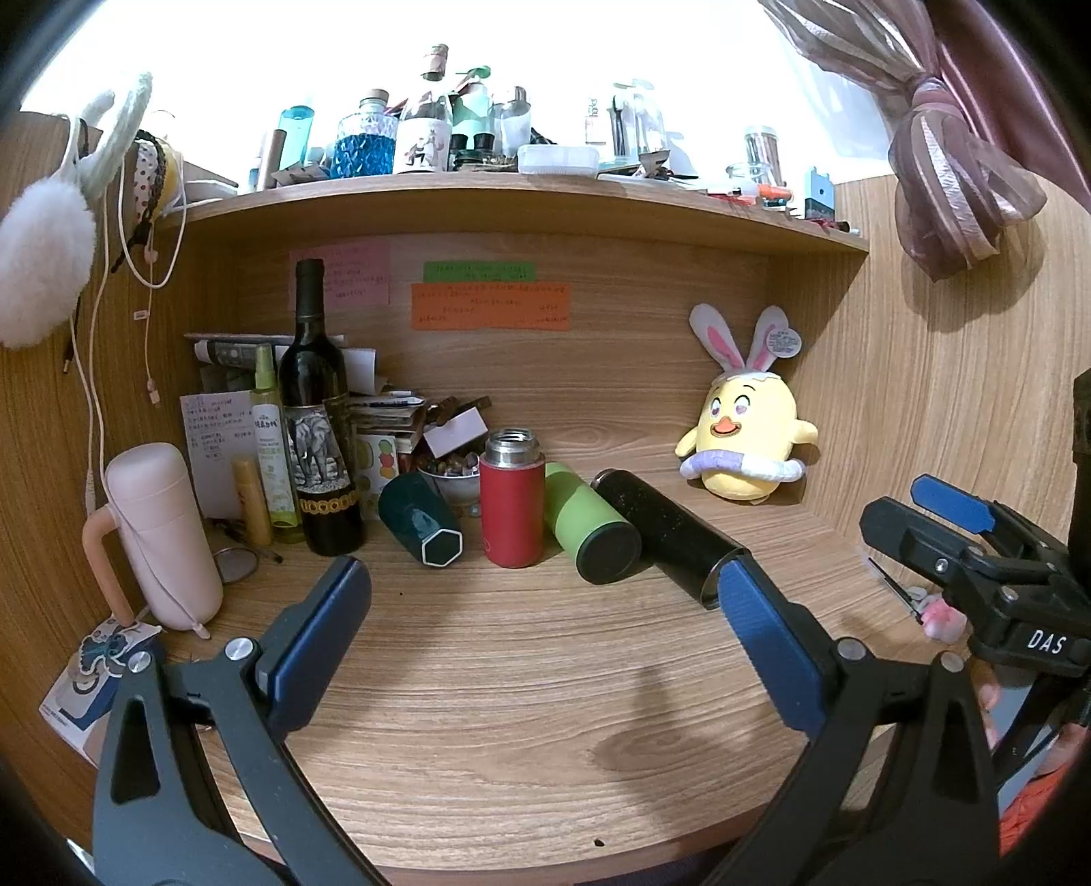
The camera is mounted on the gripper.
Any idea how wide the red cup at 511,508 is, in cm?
6.0cm
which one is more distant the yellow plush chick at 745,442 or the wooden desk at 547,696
the yellow plush chick
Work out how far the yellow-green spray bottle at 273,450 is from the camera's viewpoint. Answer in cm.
37.3cm
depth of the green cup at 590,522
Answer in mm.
373mm
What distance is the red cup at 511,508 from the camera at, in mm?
381mm
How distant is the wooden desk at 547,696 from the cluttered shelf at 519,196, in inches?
15.6in
